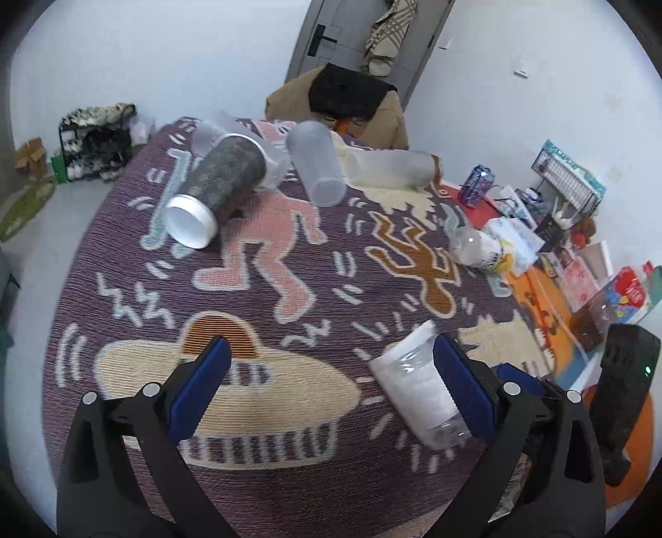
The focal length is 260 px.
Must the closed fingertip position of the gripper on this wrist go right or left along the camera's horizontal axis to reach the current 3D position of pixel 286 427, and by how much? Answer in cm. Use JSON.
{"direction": "left", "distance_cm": 3.5}

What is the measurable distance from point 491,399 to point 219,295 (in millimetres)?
231

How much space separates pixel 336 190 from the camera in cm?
35.2

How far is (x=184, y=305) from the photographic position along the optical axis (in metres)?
0.208

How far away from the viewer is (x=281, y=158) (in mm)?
337

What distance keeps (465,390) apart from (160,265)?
27.6cm

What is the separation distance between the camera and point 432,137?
4.510ft

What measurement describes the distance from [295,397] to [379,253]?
0.218 metres

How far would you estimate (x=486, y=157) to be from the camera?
1010mm

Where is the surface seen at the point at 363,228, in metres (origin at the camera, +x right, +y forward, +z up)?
(0.048, 0.368, 0.054)

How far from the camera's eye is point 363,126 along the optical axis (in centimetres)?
88.2

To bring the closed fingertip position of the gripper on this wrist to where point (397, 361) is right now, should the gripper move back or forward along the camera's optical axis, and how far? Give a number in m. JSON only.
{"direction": "forward", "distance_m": 0.069}

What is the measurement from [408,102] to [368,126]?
1.083 meters

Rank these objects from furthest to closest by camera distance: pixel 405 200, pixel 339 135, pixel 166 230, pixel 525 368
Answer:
pixel 339 135 > pixel 405 200 > pixel 525 368 > pixel 166 230

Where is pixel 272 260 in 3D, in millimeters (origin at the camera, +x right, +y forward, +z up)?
(-65, 277, 5)

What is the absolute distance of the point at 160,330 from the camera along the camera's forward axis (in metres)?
0.183

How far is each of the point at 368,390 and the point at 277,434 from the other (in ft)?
0.302

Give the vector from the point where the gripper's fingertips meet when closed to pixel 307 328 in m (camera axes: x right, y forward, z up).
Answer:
(-0.022, 0.106, -0.025)

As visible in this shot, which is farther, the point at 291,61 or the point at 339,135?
the point at 291,61

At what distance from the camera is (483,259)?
1.178ft

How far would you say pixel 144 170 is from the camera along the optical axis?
0.286 metres

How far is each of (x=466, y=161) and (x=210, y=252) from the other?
134.1cm

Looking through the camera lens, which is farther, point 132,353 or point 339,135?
point 339,135

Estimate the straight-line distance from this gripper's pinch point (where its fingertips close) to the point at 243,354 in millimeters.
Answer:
109

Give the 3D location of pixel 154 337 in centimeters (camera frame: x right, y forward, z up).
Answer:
(-15.4, 17.7, -6.3)

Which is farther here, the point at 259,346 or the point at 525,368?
the point at 525,368

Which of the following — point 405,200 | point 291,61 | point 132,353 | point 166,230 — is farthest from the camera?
point 291,61
